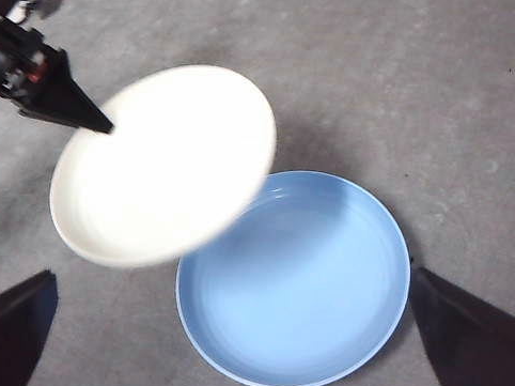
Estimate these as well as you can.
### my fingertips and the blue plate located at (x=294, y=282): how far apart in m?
0.311 metres.

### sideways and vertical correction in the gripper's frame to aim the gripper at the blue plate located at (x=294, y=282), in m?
0.053 metres right; 0.174 metres down.

